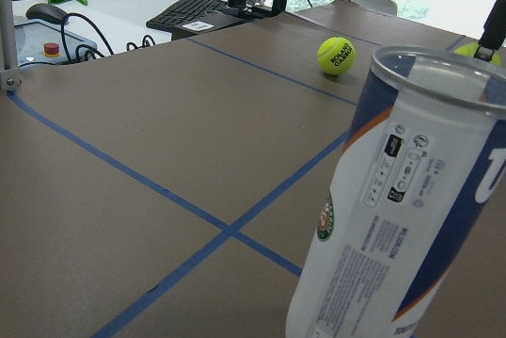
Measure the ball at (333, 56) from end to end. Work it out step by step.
True span: about 6.6 cm
Opposite edges: (318, 64), (353, 47)
Apparent span = sqrt((353 - 318)^2 + (64 - 47)^2) = 39 px
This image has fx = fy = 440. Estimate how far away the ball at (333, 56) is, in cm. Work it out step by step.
Depth = focal length * true span / apparent span = 440 * 6.6 / 39 = 74.5 cm
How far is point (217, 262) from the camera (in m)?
0.367
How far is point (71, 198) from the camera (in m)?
0.408
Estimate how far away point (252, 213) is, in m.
0.429
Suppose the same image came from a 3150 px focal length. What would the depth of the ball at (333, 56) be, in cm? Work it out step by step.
Depth = focal length * true span / apparent span = 3150 * 6.6 / 39 = 533.1 cm
